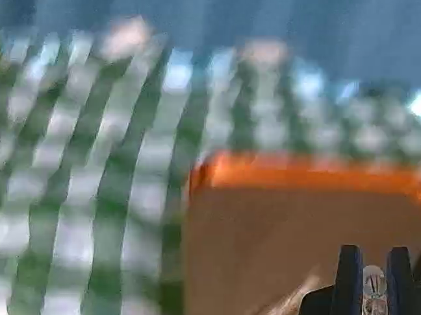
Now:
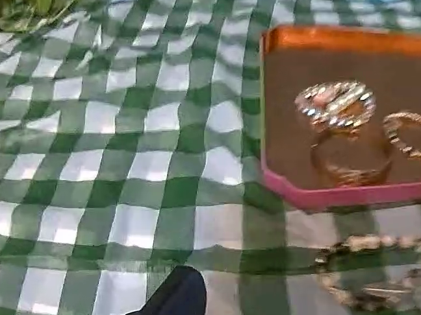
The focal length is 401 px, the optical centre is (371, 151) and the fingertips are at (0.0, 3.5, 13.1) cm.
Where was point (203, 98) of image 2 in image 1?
[110, 287]
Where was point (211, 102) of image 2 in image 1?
[121, 296]
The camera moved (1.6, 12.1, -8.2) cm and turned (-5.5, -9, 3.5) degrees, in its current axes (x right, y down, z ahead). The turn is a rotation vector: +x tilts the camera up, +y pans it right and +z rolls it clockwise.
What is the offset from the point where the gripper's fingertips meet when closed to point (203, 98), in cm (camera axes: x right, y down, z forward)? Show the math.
Match in image 1: (110, 287)
Lens distortion: too large to triangulate
Depth by eye ≈ 31.7 cm
Right of the camera ≈ -14.3 cm
Down from the camera ≈ -4.6 cm
Offset = (right, down, depth) − fingertips = (-14.3, -4.6, 31.7) − (0.0, 3.5, 13.1) = (-14.3, -8.1, 18.6) cm
Between the fingers? no
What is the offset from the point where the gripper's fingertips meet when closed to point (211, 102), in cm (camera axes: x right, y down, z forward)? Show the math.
Match in image 1: (121, 296)
Lens distortion: too large to triangulate
Depth by eye ≈ 31.5 cm
Right of the camera ≈ -13.4 cm
Down from the camera ≈ -4.1 cm
Offset = (right, down, depth) − fingertips = (-13.4, -4.1, 31.5) − (0.0, 3.5, 13.1) = (-13.4, -7.6, 18.4) cm
Between the fingers? no
